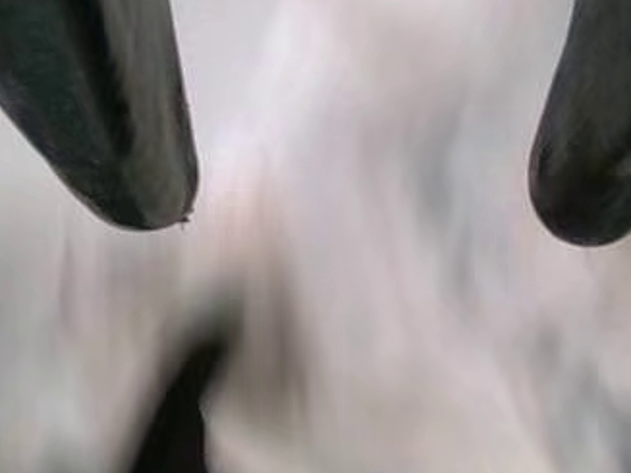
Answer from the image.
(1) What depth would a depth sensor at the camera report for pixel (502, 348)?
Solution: 36.2 inches.
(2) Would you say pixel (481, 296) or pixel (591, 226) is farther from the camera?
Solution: Pixel (481, 296).
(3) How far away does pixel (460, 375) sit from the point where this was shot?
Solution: 37.2 inches.
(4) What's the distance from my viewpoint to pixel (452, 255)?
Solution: 35.1 inches.
